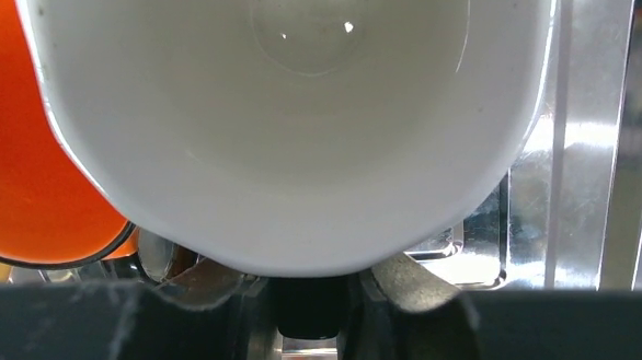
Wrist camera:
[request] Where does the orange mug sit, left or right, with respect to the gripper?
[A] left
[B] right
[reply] [A]
